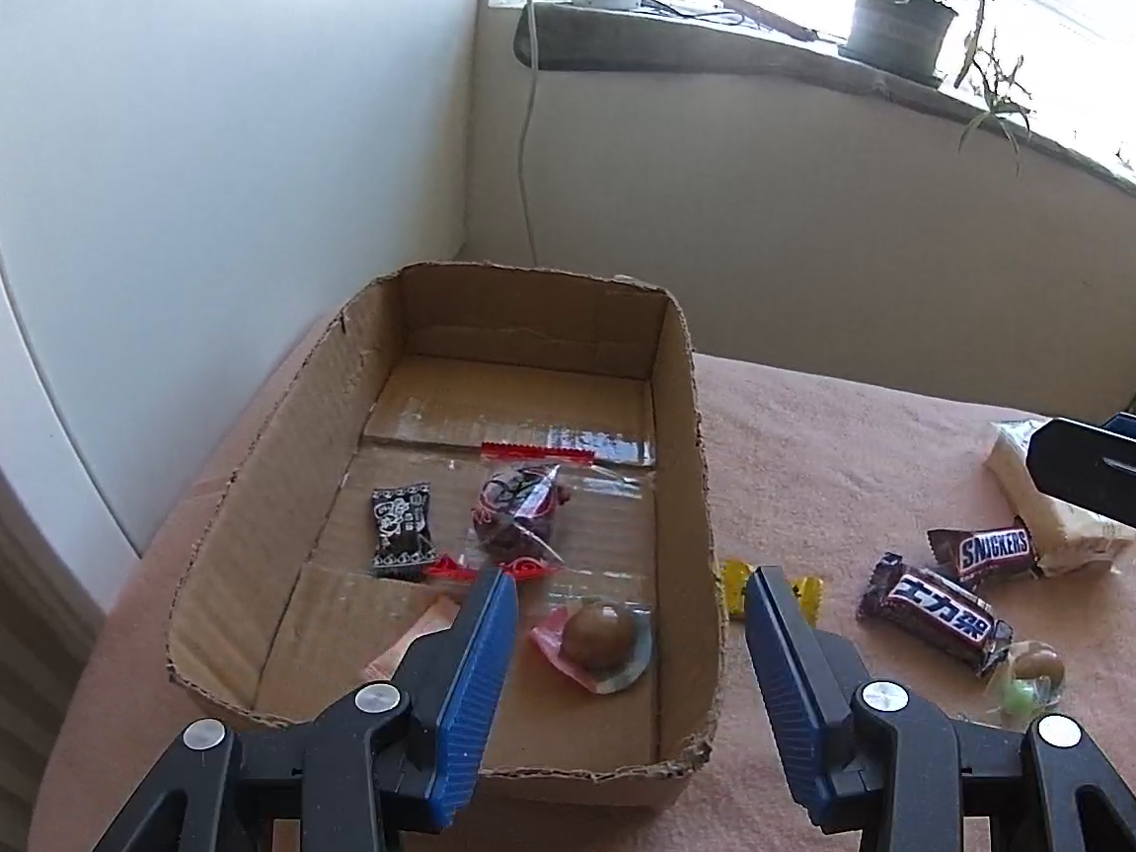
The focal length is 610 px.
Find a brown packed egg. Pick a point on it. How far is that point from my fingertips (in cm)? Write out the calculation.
Where the fingertips would meet: pixel (630, 584), depth ≈ 13.1 cm
Brown packed egg: pixel (601, 635), depth ≈ 21.7 cm
Ahead = object depth - fingertip depth = 21.7 - 13.1 = 8.6 cm
Right of the fingertips ≈ -1.1 cm
Down from the fingertips ≈ 4.3 cm
Total distance = sqrt(ahead^2 + right^2 + down^2) = sqrt(8.6^2 + (-1.1)^2 + 4.3^2) = 9.7 cm
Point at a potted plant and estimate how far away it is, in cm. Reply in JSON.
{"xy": [902, 21], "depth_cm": 57.1}
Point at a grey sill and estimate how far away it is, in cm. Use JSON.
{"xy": [579, 38], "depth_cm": 59.3}
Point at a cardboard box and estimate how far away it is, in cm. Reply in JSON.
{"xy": [442, 359], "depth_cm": 35.5}
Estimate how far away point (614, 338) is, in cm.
35.0
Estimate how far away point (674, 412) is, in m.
0.292
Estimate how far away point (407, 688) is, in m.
0.080
